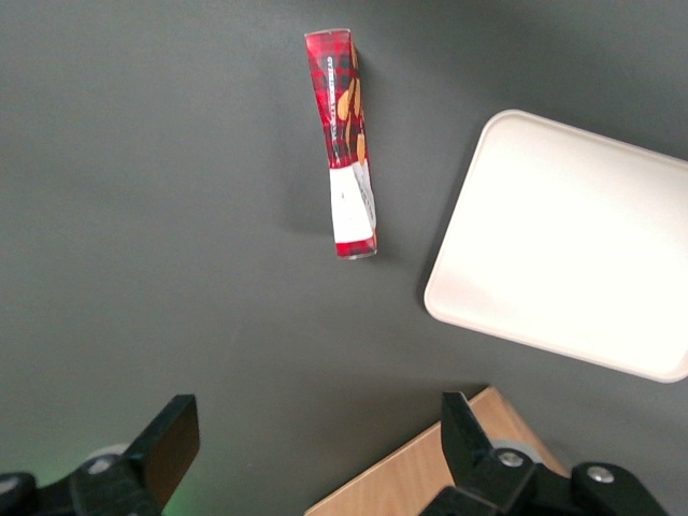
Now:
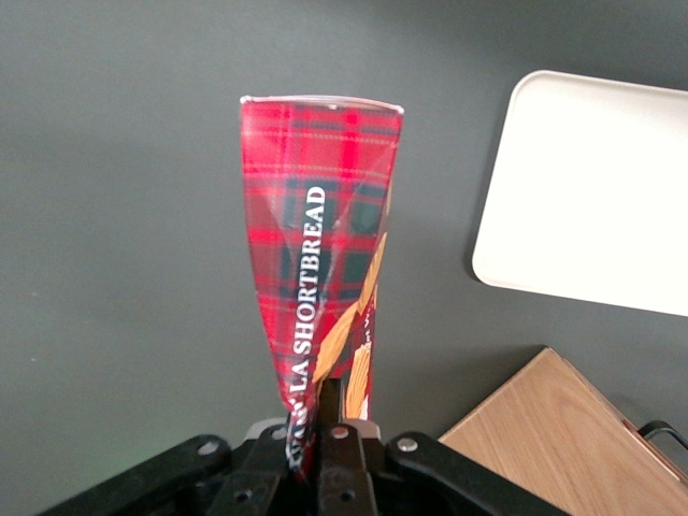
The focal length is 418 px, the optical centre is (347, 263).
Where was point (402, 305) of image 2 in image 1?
[349, 329]
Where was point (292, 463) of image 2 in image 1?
on the gripper
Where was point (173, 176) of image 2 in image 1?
[119, 167]
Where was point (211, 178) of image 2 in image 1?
[160, 175]
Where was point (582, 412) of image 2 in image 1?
hidden
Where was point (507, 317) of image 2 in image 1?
[454, 353]
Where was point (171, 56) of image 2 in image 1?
[128, 38]
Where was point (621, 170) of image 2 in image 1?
[581, 220]
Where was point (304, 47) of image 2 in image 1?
[274, 50]
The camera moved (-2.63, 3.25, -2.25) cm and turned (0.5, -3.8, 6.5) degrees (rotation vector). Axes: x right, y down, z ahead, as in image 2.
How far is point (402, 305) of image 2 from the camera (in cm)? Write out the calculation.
Same point in image 1: (349, 329)
Lens distortion: small
With the camera's turn undone = (349, 329) rotated by (-0.5, 3.8, -6.5) degrees = (384, 331)
Disparity in y = 331 - 305 = 26 px
Pixels from centre = 331 - 263 = 68 px
Depth = (focal length * move down - pixels from centre * move ahead) / disparity = (418 * 3.25 - 68 * (-2.25)) / 26 = (1358.5 - (-153)) / 26 = 1511.5 / 26 = 58.1 cm
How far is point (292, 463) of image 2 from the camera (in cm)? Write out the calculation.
Same point in image 1: it moves with the camera, so can't triangulate
Estimated depth ≈ 10.4 cm
